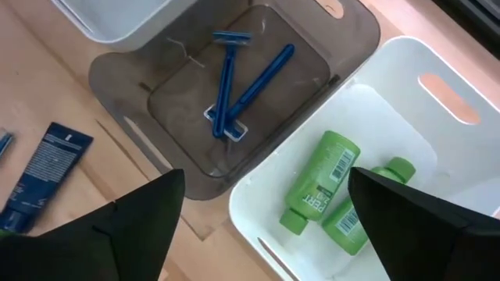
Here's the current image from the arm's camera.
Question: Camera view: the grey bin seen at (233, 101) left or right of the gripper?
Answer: left

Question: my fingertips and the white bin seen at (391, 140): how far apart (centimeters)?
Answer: 20.0 cm

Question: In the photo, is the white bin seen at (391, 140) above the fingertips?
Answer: yes

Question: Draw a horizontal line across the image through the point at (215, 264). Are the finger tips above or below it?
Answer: above

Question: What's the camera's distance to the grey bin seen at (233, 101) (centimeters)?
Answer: 26.1 cm

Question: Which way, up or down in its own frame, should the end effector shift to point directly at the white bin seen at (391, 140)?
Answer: down

